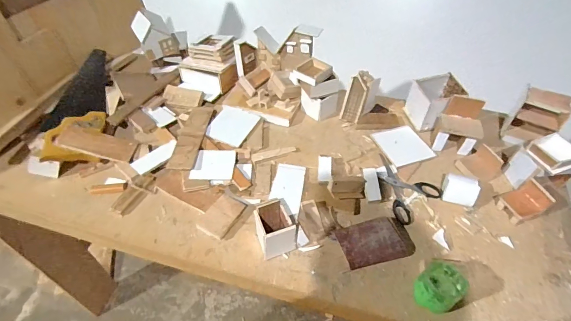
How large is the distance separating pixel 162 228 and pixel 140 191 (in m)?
0.09

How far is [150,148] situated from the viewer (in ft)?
2.29

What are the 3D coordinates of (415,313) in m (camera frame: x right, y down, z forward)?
(0.191, 0.225, 0.486)

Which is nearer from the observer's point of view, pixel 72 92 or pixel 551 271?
pixel 551 271

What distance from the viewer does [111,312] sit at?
1248 millimetres

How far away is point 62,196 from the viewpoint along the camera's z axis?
0.62 meters

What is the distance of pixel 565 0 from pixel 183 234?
1.35 m

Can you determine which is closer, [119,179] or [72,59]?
[119,179]

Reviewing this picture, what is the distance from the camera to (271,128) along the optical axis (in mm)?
743

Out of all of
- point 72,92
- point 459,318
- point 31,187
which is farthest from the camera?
point 72,92

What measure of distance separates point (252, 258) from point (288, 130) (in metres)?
0.31

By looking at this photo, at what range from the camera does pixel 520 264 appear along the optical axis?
530 mm

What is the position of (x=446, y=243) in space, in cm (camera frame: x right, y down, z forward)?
(27.0, 14.0, 55.4)

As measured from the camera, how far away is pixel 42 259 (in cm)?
96.0

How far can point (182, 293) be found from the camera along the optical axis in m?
1.28

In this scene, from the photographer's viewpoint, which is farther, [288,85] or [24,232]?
[24,232]

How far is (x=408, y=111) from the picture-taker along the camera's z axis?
2.504ft

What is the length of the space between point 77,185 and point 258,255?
38.3 cm

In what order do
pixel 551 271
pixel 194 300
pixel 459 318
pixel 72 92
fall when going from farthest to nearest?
1. pixel 194 300
2. pixel 72 92
3. pixel 551 271
4. pixel 459 318

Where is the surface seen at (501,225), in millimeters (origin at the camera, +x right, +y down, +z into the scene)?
(379, 113, 577)

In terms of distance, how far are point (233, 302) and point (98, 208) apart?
81.5 centimetres

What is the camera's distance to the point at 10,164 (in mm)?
638

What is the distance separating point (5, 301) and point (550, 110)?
1.81m
